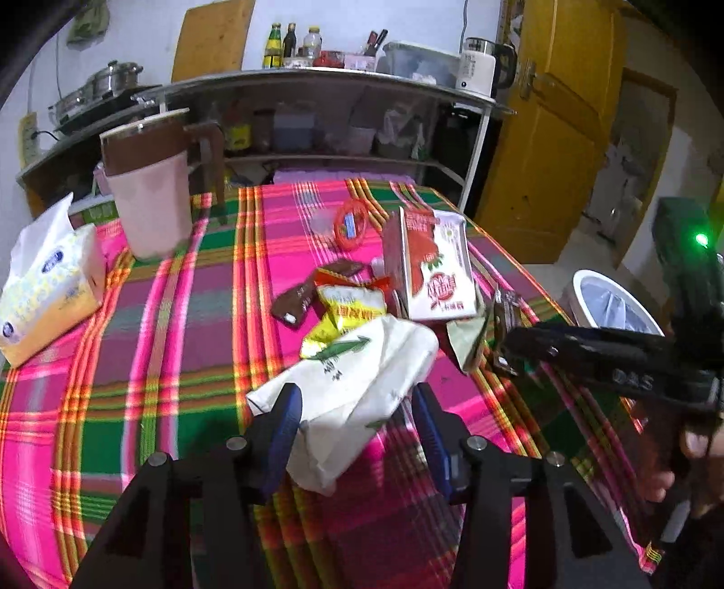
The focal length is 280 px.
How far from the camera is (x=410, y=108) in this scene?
30.78 inches

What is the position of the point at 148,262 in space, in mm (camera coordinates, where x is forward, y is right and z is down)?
(209, -204, -53)

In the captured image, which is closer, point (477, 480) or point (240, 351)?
point (477, 480)

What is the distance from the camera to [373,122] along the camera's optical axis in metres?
0.977

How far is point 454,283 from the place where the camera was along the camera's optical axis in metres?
0.170

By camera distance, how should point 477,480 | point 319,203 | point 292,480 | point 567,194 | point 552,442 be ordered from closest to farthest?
1. point 477,480
2. point 292,480
3. point 552,442
4. point 319,203
5. point 567,194

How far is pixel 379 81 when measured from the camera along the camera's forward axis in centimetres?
59.3

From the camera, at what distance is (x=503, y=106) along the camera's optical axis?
62.4cm

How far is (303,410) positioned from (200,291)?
0.468 feet

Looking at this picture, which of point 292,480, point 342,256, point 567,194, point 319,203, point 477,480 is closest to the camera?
point 477,480

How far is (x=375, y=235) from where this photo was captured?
0.894ft

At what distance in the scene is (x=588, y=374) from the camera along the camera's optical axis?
0.094 metres

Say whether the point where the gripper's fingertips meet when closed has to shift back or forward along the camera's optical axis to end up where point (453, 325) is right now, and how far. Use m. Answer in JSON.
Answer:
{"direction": "forward", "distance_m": 0.038}

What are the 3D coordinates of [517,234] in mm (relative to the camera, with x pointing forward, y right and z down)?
(1138, 763, -393)

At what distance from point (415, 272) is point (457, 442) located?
0.108 meters

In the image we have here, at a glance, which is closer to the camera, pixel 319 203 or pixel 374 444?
pixel 374 444

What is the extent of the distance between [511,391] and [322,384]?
0.128m

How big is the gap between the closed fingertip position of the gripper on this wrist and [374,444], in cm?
3.1

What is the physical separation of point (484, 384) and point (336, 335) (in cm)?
10.0

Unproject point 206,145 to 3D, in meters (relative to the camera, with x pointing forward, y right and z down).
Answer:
(0.788, -0.579, -0.649)

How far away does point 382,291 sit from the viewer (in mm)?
176

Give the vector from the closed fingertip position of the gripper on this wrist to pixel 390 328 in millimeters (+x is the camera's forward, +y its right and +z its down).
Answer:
(1, 15, -29)

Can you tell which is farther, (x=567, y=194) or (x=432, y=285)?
(x=567, y=194)

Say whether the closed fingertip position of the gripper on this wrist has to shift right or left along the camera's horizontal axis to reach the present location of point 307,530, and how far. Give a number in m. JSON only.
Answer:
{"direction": "left", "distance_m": 0.023}

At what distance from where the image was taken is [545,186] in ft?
3.176

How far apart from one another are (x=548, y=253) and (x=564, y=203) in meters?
0.336
